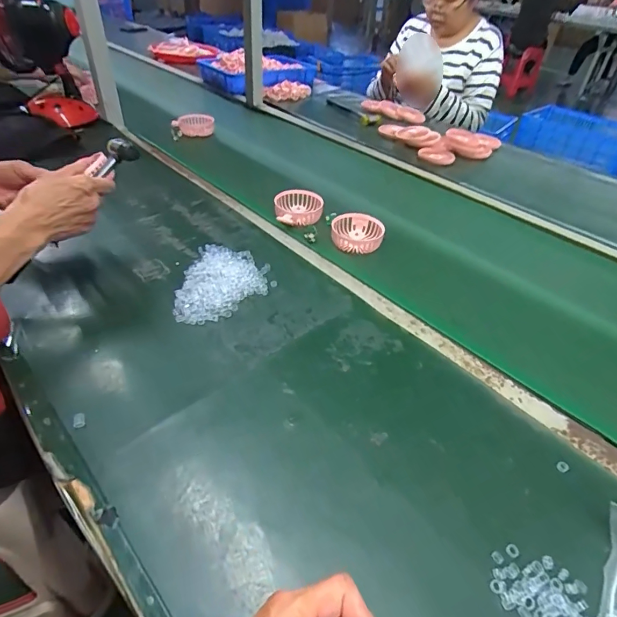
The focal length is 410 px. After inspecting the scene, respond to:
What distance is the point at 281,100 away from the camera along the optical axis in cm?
140.7

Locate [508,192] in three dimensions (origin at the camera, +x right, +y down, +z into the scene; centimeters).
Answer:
(44.4, -25.8, 91.9)

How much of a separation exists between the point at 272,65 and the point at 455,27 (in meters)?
0.65

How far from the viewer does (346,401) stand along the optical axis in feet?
1.51

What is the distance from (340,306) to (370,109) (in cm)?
101.1

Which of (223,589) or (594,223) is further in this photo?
(594,223)

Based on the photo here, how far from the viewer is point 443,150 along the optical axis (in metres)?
1.10

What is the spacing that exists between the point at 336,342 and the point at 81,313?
0.36 metres

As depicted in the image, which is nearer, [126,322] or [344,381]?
[344,381]

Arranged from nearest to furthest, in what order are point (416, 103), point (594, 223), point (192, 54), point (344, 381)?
point (344, 381) < point (594, 223) < point (416, 103) < point (192, 54)

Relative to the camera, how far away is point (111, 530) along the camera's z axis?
347 millimetres

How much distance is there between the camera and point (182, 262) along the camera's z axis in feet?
2.10

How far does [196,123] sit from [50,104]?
368mm

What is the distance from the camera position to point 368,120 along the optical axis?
4.111 feet

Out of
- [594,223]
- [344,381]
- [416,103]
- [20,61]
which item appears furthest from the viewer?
[416,103]

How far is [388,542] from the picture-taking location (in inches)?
14.08

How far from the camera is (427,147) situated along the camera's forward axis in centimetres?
111.3

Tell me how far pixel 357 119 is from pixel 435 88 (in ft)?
1.73

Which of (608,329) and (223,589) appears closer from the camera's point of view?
(223,589)

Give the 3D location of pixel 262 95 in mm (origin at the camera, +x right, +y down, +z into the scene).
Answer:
(-153, -709, 1374)

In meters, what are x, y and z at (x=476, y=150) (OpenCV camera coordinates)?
(0.445, -0.420, 1.095)

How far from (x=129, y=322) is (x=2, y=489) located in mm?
324

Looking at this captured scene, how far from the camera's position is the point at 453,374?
0.50m
